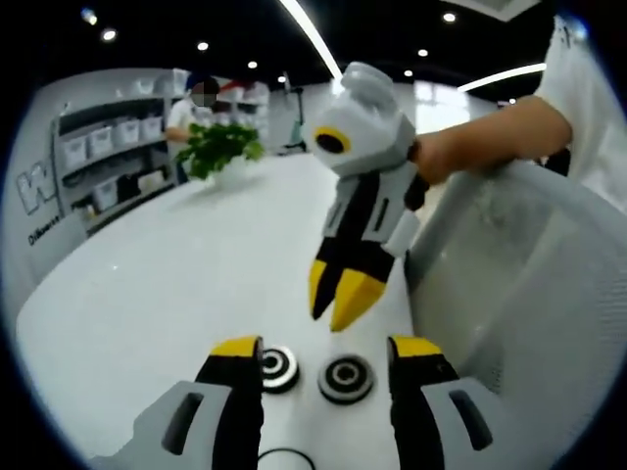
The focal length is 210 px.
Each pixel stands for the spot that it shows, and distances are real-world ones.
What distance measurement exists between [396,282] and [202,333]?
24.3cm

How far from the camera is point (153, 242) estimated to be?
397 millimetres

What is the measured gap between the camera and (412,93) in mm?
3693

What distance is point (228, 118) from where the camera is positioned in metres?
2.822

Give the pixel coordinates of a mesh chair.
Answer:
(529, 295)

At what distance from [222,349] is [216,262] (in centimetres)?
26.0

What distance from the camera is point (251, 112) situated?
3319mm

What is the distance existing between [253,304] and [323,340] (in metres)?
0.098

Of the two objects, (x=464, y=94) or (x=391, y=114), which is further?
(x=464, y=94)

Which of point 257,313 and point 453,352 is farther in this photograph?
point 257,313

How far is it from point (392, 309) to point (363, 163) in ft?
0.514

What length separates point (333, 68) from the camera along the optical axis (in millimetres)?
3358

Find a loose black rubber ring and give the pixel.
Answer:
(285, 458)

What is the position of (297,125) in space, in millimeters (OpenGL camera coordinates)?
(-243, 1179, -1908)

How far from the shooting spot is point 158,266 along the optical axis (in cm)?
30.5

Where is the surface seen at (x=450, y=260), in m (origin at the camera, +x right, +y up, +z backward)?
(0.149, -0.024, -0.207)

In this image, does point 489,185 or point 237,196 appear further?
point 237,196

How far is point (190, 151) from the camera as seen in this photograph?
0.632 meters

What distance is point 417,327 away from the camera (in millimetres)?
207
